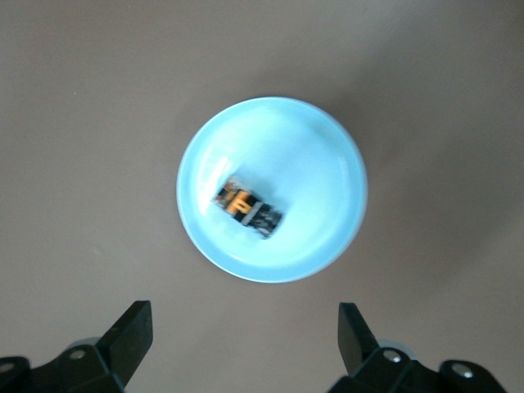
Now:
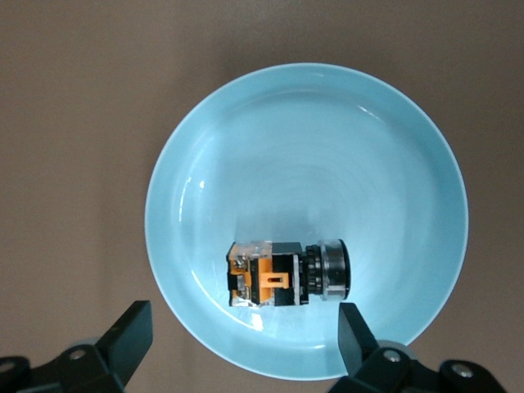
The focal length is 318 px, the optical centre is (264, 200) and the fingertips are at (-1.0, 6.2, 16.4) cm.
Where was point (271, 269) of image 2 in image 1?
[245, 200]
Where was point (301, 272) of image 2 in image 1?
[256, 211]
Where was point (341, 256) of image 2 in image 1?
[276, 219]
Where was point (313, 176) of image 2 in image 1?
[293, 173]
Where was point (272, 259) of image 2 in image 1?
[248, 196]
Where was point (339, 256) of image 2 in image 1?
[276, 218]
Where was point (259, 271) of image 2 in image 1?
[237, 196]
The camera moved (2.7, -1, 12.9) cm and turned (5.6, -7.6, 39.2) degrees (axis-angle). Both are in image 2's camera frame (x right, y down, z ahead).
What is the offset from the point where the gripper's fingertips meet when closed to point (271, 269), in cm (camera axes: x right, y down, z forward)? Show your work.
Match in image 1: (245, 200)
Lens distortion: small
Corrected for the turn = (245, 200) rotated by (-5.6, 7.6, -39.2) degrees = (299, 227)
Parallax in y = 227 − 269 = -42 px
Pixels from centre = 227 − 200 = 27 px
Depth = (focal length × move down − pixels from centre × move ahead) / parallax = (318 × (-1) − 27 × 12.9) / (-42) = (-318 − 348.3) / (-42) = -666.3 / (-42) = 15.9 cm
Right of the camera = (x − centre x) × depth / focal length = (271 − 264) × 15.9 / 318 = 0.3 cm
Down from the camera = (y − centre y) × depth / focal length = (269 − 200) × 15.9 / 318 = 3.5 cm
From the fingertips = (right, down, depth) − fingertips = (0.3, 3.5, 15.9) − (-1.0, 6.2, 16.4) = (1.3, -2.7, -0.5) cm
Is that point where the fingertips would close? no
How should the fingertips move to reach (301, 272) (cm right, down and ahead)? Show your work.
Match in image 1: (256, 211)
Lens distortion: small
Corrected for the turn = (256, 211) rotated by (-5.6, 7.6, -39.2) degrees = (314, 229)
Parallax in y = 229 − 272 = -43 px
Pixels from centre = 229 − 200 = 29 px
Depth = (focal length × move down − pixels from centre × move ahead) / parallax = (318 × (-1) − 29 × 12.9) / (-43) = (-318 − 374.1) / (-43) = -692.1 / (-43) = 16.1 cm
Right of the camera = (x − centre x) × depth / focal length = (301 − 264) × 16.1 / 318 = 1.9 cm
Down from the camera = (y − centre y) × depth / focal length = (272 − 200) × 16.1 / 318 = 3.6 cm
From the fingertips = (right, down, depth) − fingertips = (1.9, 3.6, 16.1) − (-1.0, 6.2, 16.4) = (2.9, -2.6, -0.3) cm
Is that point where the fingertips would close? no
